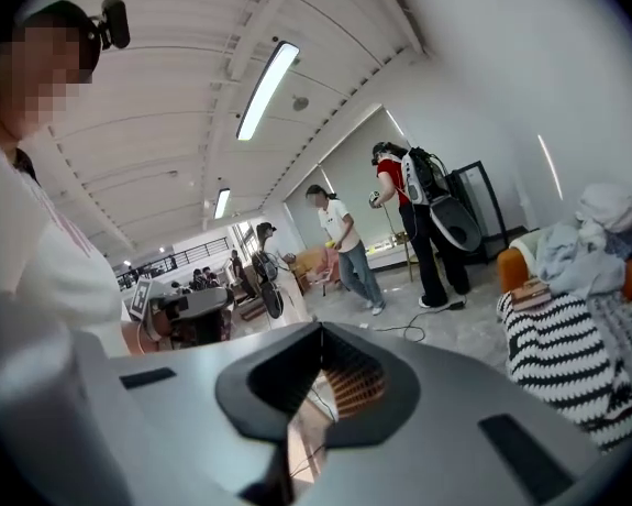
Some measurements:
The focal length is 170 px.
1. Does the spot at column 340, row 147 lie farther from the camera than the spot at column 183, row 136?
yes
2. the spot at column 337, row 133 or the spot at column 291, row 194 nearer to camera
the spot at column 337, row 133
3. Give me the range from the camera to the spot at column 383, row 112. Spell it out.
two hundred centimetres
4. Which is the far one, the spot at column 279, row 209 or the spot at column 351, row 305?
the spot at column 279, row 209
